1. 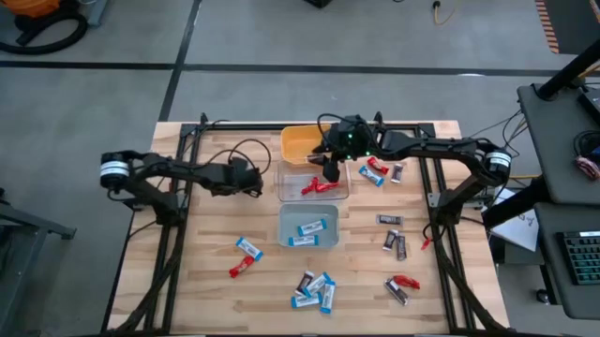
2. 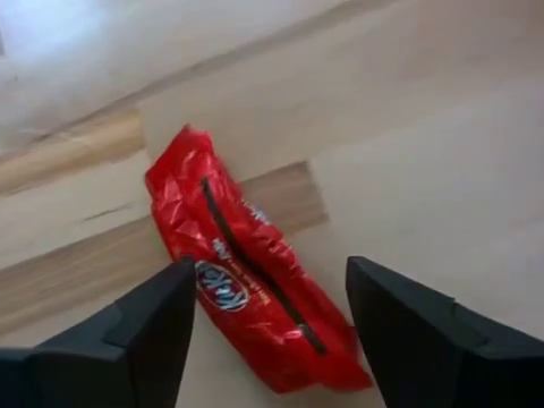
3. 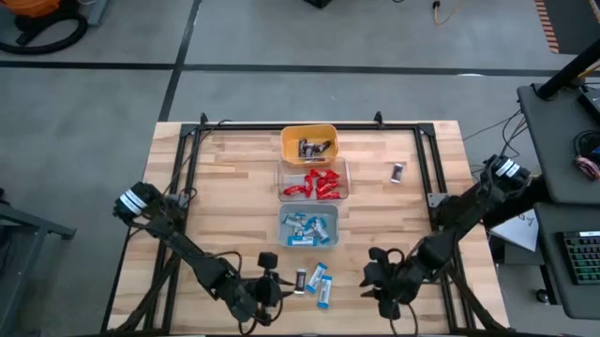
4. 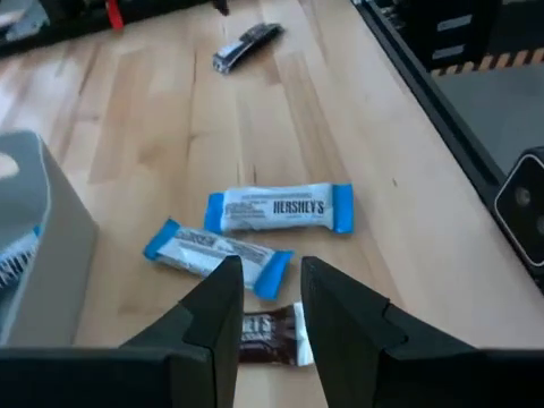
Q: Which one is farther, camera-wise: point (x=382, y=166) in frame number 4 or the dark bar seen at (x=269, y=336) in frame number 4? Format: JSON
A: {"answer": "point (x=382, y=166) in frame number 4"}
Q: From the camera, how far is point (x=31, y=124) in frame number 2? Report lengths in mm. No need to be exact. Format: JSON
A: {"answer_mm": 138}
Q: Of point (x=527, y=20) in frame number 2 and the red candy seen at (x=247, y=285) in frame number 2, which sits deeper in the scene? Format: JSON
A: {"answer": "point (x=527, y=20) in frame number 2"}
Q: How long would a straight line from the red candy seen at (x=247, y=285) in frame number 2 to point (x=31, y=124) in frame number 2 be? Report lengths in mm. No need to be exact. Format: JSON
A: {"answer_mm": 109}
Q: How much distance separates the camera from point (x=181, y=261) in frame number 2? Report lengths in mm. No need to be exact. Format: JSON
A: {"answer_mm": 101}
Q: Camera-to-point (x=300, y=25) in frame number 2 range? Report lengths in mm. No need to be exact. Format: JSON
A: {"answer_mm": 138}
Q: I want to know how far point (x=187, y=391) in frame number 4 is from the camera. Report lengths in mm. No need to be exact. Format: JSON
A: {"answer_mm": 41}
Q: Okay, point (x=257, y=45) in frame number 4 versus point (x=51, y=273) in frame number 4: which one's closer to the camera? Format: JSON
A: {"answer": "point (x=51, y=273) in frame number 4"}
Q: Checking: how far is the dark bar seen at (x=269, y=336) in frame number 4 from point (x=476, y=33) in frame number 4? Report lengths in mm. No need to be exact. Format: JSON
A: {"answer_mm": 567}
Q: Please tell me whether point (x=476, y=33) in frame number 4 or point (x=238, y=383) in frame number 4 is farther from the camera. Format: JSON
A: {"answer": "point (x=476, y=33) in frame number 4"}
